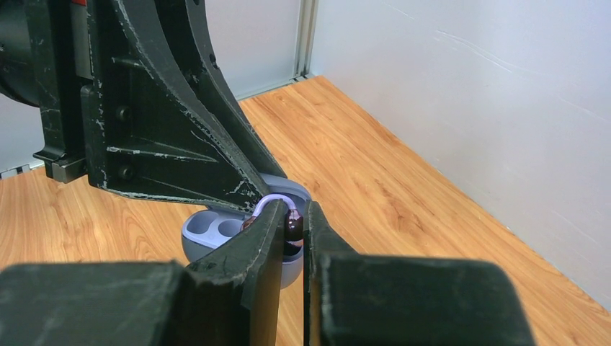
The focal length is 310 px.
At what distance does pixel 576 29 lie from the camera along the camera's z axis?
14.94 inches

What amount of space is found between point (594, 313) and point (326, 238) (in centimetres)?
60.8

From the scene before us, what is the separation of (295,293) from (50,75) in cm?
39.5

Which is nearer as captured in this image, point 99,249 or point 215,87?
point 215,87

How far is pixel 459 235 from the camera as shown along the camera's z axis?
536 mm

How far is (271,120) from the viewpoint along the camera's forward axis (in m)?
0.682

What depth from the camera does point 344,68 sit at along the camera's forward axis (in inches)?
29.17

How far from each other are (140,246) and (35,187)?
0.222m

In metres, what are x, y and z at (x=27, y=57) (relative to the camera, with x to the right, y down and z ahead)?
(-0.118, -0.049, 0.132)

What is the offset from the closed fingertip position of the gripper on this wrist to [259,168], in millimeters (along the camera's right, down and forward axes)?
(-18, -20, 21)

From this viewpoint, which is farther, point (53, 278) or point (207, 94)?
point (207, 94)

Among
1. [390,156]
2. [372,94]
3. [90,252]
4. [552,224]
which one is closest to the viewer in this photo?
[90,252]

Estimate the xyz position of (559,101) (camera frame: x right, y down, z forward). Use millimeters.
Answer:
(354, -95, 422)

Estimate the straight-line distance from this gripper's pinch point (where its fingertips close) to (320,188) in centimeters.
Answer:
42.3

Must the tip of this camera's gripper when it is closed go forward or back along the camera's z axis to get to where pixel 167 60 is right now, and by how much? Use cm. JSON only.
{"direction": "back", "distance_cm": 2.1}

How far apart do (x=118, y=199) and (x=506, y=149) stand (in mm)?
646

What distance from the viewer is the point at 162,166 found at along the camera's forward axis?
5.86 inches

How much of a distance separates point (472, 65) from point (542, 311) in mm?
393

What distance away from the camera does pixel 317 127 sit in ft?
2.235

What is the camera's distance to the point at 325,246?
0.287 feet

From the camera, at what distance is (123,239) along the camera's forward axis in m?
0.466

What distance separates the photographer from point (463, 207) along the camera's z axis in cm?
57.5

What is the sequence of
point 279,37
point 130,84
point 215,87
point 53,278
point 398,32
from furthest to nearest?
point 279,37, point 398,32, point 215,87, point 130,84, point 53,278

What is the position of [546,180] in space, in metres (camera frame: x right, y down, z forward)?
(0.378, 0.014, 0.474)

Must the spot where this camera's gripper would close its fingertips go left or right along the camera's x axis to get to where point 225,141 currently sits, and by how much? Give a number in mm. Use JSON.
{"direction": "left", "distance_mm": 29}

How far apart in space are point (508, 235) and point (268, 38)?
0.649m
